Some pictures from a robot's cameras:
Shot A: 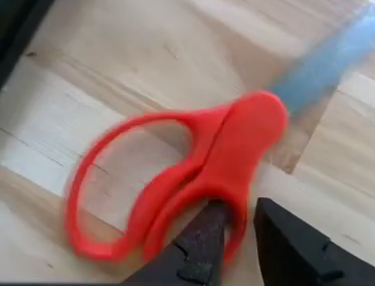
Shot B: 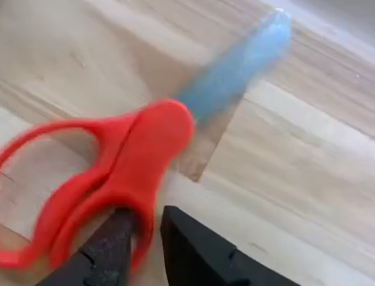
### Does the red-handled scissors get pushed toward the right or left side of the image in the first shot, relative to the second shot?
right

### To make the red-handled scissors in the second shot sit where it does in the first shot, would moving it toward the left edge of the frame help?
no

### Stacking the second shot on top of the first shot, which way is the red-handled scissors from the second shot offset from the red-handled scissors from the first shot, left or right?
left

